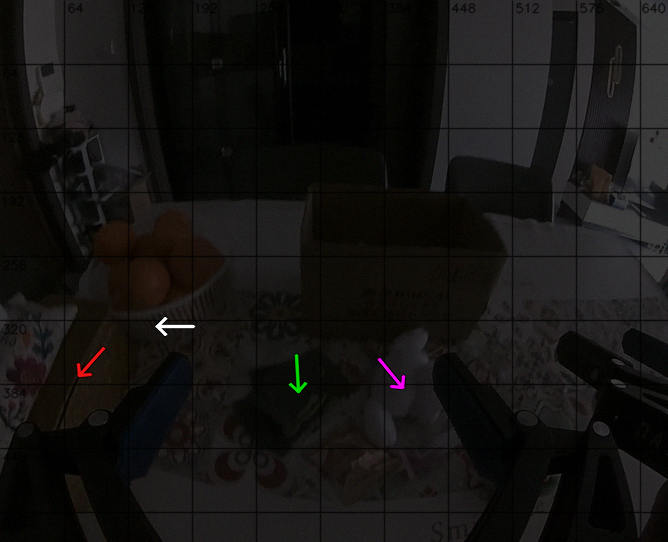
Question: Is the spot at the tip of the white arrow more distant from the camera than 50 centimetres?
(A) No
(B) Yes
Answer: A

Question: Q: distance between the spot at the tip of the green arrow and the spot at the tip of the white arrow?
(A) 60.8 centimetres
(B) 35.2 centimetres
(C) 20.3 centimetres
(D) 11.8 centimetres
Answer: C

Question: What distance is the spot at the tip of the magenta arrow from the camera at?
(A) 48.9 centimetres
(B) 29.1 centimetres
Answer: B

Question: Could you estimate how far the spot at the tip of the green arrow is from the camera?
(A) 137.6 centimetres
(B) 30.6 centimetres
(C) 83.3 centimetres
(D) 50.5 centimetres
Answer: B

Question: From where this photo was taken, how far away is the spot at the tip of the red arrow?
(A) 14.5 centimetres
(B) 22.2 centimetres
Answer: B

